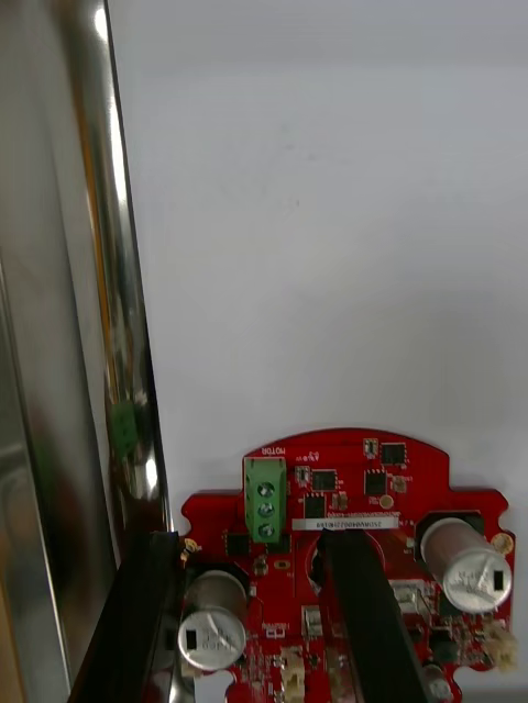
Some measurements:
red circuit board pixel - [362, 494]
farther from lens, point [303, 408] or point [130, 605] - Point [303, 408].
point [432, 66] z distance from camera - 9.5 cm.
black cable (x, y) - Black cable not visible.
